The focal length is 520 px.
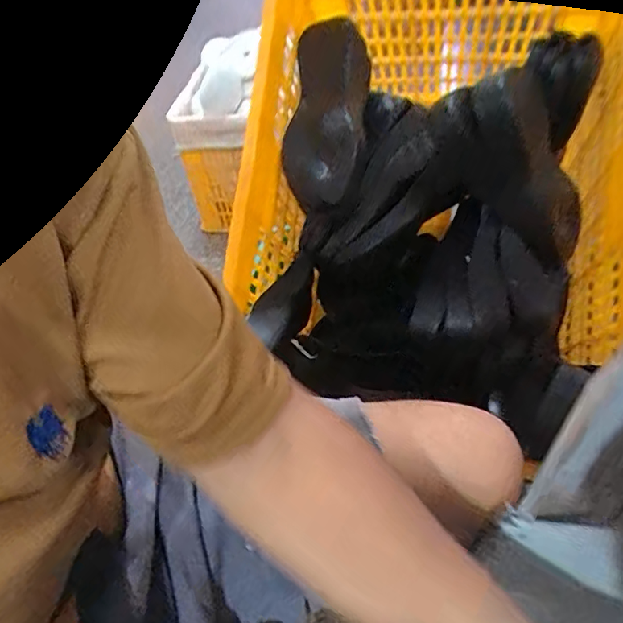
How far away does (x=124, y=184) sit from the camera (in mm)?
245

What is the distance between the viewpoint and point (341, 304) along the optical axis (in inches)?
33.87

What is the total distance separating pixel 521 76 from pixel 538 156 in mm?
120

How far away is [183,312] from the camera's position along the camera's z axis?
26.5 cm

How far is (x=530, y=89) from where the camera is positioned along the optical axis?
0.688m

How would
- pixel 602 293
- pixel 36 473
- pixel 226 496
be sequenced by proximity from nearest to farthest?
pixel 36 473
pixel 226 496
pixel 602 293

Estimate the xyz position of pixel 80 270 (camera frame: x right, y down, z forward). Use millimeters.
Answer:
(-101, -18, 230)

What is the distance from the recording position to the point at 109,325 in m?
0.242

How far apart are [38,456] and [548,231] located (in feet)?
2.169

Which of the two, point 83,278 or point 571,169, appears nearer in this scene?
point 83,278

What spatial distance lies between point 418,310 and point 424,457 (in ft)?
1.492

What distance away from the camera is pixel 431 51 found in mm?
861

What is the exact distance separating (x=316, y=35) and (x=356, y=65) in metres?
0.091

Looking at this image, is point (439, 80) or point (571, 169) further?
point (439, 80)

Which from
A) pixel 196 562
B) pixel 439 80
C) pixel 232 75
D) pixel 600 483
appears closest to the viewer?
pixel 600 483

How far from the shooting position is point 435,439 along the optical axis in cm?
39.9

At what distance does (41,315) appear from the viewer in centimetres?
22.6

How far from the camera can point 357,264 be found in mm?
853

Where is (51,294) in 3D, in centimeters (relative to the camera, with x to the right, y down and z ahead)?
(-11.1, -0.7, 22.3)

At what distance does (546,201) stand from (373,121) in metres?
0.295

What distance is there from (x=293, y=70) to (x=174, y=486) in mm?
606

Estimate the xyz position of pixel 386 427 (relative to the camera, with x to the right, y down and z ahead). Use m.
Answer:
(0.059, 0.090, 0.410)

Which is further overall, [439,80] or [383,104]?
[439,80]
